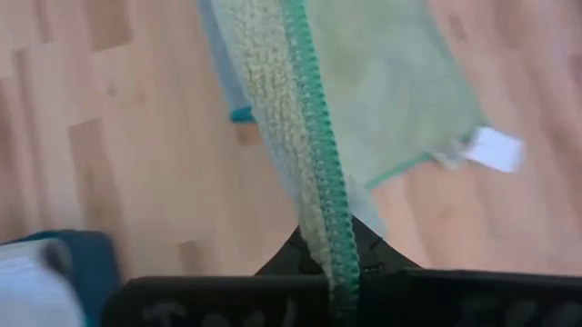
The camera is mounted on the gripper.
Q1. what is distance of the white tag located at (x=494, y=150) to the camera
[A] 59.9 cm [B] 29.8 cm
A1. B

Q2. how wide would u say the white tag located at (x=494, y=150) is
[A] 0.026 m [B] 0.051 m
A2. B

